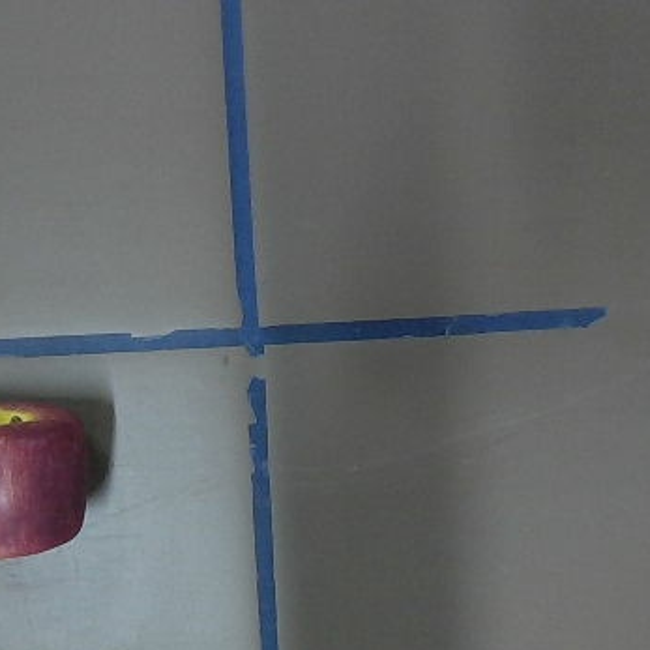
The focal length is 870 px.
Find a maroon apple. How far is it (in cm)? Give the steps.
Pixel: (10, 459)
Endpoints: (9, 403), (9, 557)
Size in the image = 557 - 403 = 154 px
Real size ~ 7.7 cm
Depth = focal length * real size / size in the image = 870 * 7.7 / 154 = 43.5 cm
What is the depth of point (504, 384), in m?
0.459
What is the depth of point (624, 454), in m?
0.467
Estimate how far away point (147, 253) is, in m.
0.445
